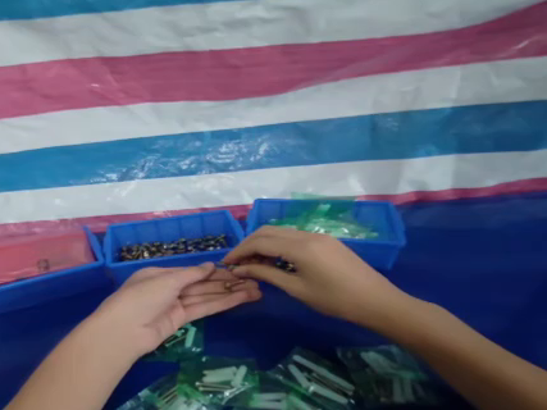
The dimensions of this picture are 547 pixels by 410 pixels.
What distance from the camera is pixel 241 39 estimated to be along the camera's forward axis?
0.441 metres

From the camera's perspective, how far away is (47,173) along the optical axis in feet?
1.626

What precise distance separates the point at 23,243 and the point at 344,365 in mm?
348

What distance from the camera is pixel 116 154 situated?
0.511 metres

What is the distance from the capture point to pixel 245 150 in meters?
0.560

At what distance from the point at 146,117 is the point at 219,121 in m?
0.092

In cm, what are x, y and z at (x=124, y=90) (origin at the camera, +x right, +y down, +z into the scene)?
(-17.4, -18.2, 46.5)

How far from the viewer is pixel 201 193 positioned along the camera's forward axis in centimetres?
54.7

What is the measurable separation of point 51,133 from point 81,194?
0.115 meters

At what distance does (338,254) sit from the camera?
32.0 centimetres

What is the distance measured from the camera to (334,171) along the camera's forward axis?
593 mm

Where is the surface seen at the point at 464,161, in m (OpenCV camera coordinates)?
(0.215, -0.066, 0.598)

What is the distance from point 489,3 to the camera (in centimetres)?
47.2

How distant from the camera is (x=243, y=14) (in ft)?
1.388

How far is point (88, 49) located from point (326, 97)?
28.6 centimetres

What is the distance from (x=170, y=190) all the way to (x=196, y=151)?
77mm

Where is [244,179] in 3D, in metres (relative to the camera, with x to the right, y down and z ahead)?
(-0.042, -0.046, 0.566)
